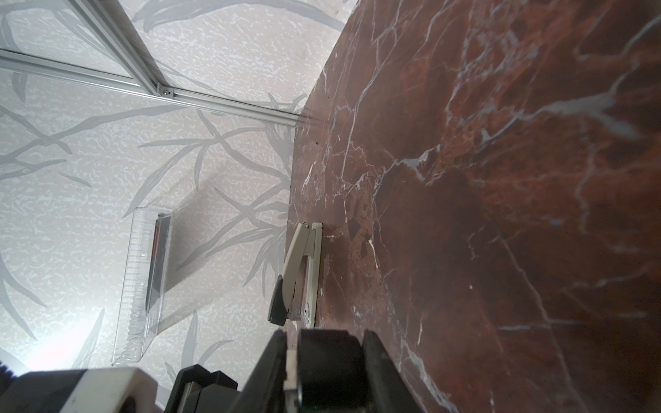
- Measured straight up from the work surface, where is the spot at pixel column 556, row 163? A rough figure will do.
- approximately 0 mm
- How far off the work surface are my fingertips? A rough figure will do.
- approximately 76 mm
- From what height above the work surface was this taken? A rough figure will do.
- approximately 107 mm
